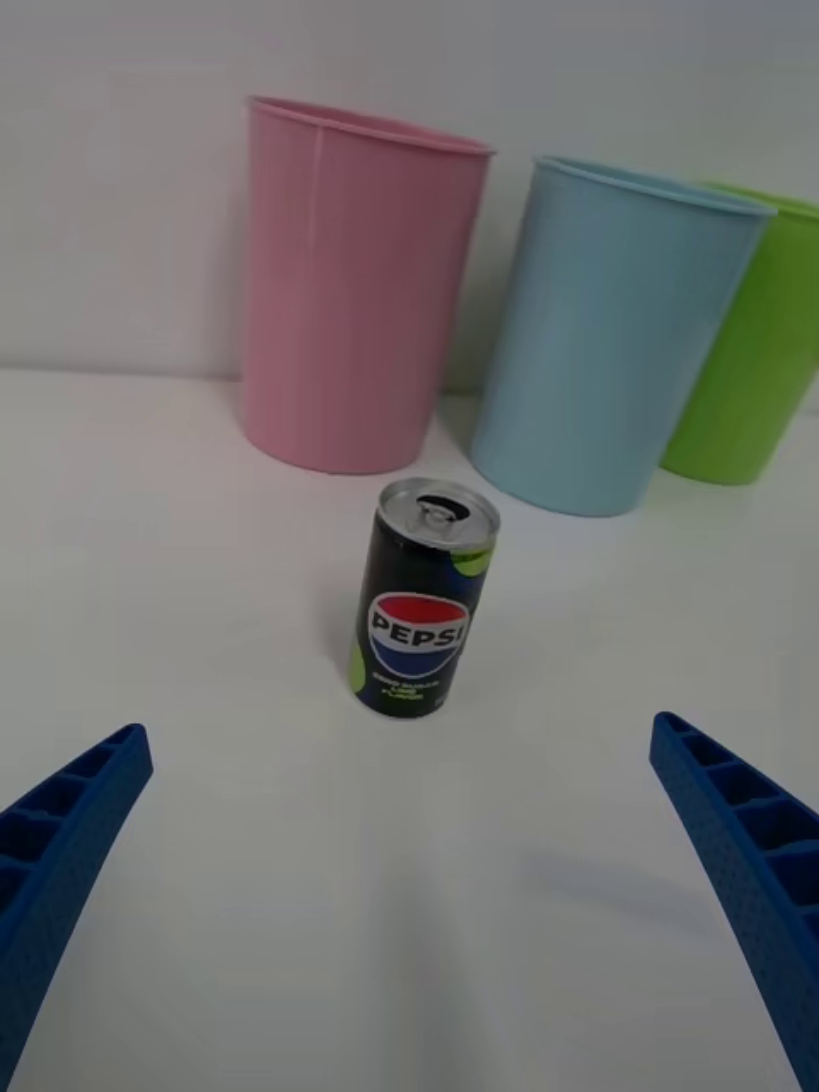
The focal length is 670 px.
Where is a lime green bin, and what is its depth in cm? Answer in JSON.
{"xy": [753, 342], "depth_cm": 53.0}
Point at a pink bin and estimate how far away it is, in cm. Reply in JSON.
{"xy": [350, 287], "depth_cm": 42.5}
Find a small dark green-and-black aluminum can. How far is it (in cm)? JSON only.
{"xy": [425, 621], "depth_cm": 28.2}
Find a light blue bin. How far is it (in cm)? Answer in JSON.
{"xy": [604, 335], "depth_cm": 43.6}
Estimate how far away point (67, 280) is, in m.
0.53
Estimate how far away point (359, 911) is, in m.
0.23
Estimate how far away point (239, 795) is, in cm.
26.8
